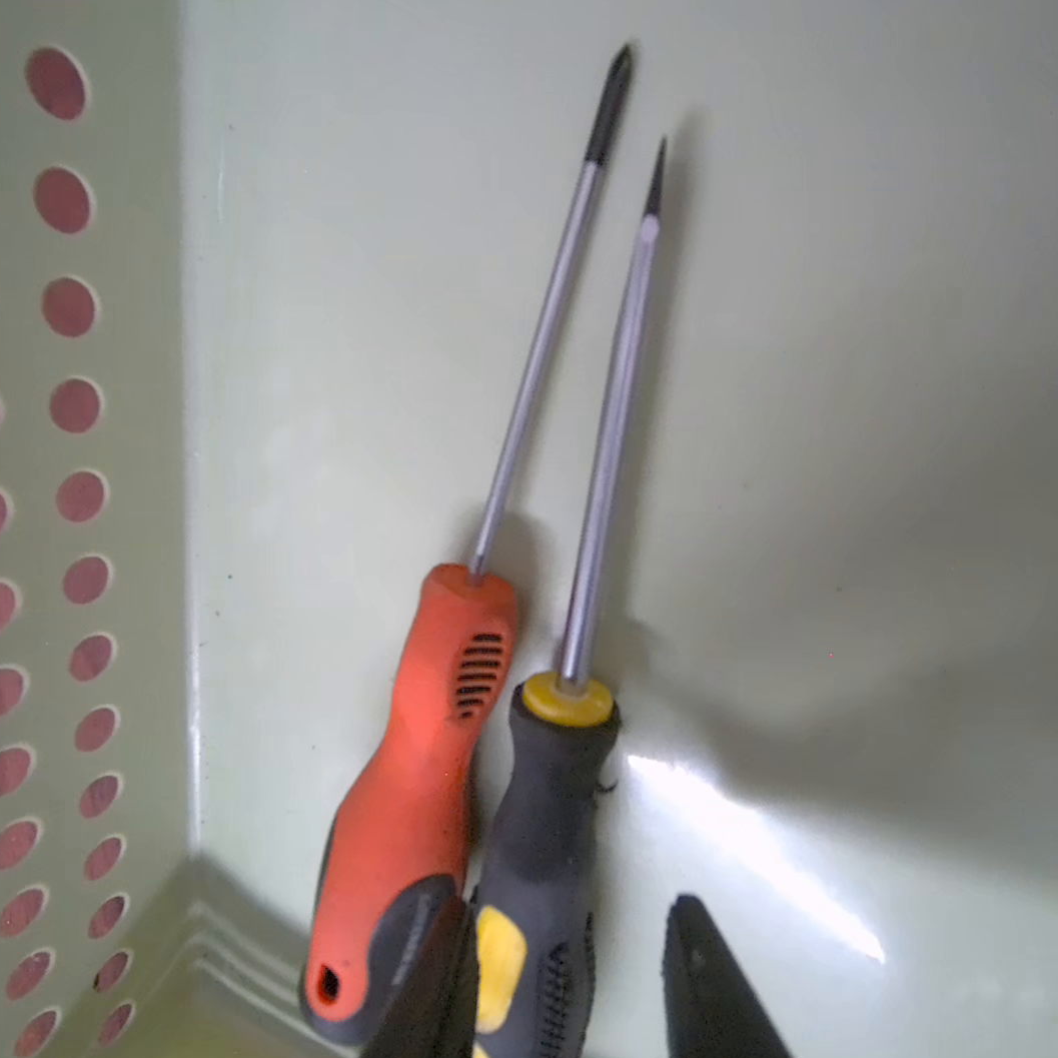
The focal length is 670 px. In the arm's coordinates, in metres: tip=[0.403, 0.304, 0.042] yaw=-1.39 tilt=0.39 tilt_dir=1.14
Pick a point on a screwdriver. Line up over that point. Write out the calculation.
Screwdriver: pixel (399, 832)
Spot straight below the gripper: (638, 832)
Error right in the image ≈ -0.038 m
Error up in the image ≈ 0.001 m
Image right, in the arm's axes = (cos(yaw), sin(yaw)) = (cos(-1.39), sin(-1.39)) = (0.180, -0.984)
Image up, in the arm's axes = (-sin(yaw), cos(yaw)) = (0.984, 0.180)
Move = error right · image right + error up · image up = -0.038 · (0.180, -0.984) + 0.001 · (0.984, 0.180) = (-0.006, 0.038) m
Goal = tip + move = (0.403, 0.304) + (-0.006, 0.038) = (0.397, 0.342) m
Distance to move = √((-0.006)² + 0.038²) = 0.038 m
Lined up already (within 0.02 m)? 0.038 ≥ 0.02, so no
